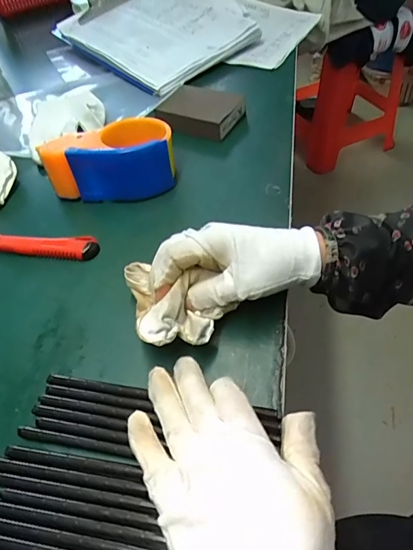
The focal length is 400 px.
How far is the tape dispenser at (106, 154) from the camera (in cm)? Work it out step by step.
Endpoints: (42, 165), (172, 133)
True span ≈ 14.4 cm
Span in the image = sqrt((172 - 42)^2 + (165 - 133)^2) = 134 px
Depth = focal length * true span / span in the image = 400 * 14.4 / 134 = 43.0 cm
